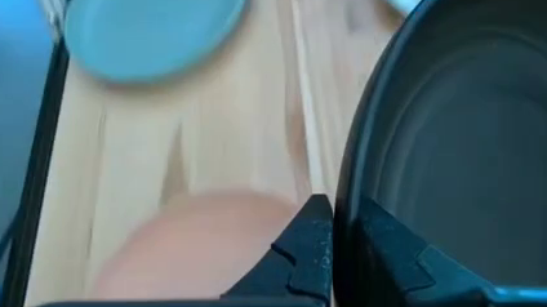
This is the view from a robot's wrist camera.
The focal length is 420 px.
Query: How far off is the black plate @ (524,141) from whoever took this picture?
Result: About 5.5 in.
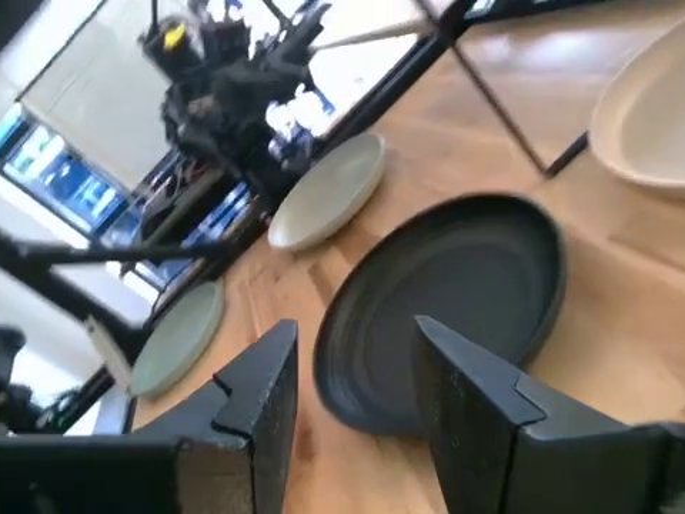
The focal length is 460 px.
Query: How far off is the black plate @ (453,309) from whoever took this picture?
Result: About 13.1 in.
